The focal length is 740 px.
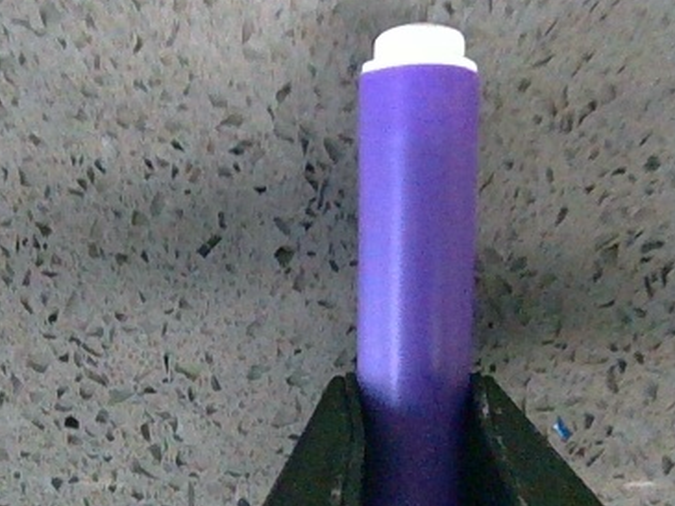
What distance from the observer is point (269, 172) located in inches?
4.20

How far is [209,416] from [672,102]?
81 millimetres

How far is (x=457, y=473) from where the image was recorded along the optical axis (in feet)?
0.297

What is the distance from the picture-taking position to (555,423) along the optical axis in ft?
0.353

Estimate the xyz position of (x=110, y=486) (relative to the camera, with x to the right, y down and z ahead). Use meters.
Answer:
(-0.034, 0.035, 0.110)

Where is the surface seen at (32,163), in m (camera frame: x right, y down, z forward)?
(-0.045, -0.013, 0.108)

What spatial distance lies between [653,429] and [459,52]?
61mm

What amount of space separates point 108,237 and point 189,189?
0.014 meters

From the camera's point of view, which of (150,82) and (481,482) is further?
(150,82)

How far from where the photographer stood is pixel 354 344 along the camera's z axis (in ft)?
0.351

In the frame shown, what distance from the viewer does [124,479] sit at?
110mm

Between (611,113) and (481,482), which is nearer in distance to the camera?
(481,482)

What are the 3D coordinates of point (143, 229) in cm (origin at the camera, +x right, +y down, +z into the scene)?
(-2.8, -0.3, 10.8)

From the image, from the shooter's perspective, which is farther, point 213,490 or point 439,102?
point 213,490

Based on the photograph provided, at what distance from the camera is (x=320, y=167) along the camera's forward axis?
4.18 inches

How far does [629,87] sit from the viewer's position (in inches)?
4.13

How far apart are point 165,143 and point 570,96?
5.9 cm

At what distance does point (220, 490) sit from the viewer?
10.9cm

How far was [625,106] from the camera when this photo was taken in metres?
0.105

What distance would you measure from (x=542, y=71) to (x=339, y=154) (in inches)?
1.23
